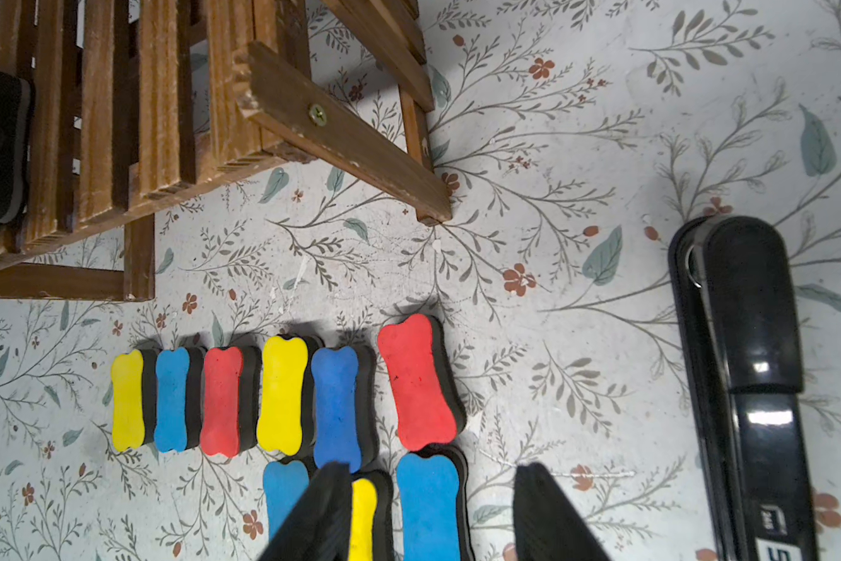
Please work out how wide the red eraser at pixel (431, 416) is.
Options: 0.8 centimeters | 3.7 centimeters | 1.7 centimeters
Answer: 3.7 centimeters
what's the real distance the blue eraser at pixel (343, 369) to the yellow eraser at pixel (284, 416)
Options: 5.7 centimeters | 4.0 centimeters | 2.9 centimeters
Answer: 5.7 centimeters
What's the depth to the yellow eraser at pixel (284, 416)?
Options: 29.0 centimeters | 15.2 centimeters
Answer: 29.0 centimeters
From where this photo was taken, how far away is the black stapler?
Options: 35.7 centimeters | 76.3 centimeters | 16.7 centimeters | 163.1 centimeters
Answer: 16.7 centimeters
